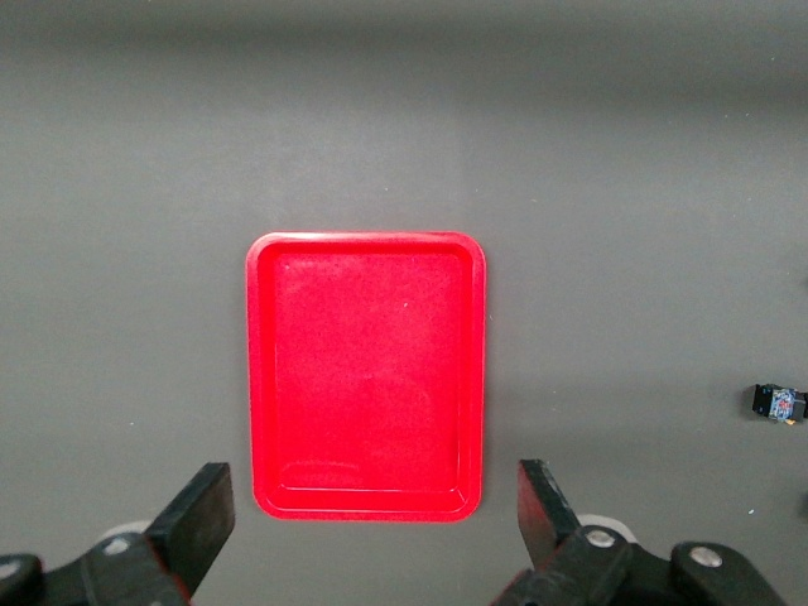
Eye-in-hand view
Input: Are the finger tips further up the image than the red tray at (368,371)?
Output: No.
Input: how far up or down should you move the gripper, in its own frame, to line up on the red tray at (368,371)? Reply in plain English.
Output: The TCP, moving up or down in the end effector's frame to center on the red tray at (368,371), needs to go 0.047 m down.
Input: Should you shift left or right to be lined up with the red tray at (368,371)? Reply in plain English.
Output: To center on the red tray at (368,371), the arm must translate left.
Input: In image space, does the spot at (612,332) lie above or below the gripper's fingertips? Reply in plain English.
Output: In the image, the spot at (612,332) is above the gripper's fingertips.
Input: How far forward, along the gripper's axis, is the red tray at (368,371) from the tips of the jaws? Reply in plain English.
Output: The remaining forward travel before the fingers are even with the red tray at (368,371) is 0.405 m.
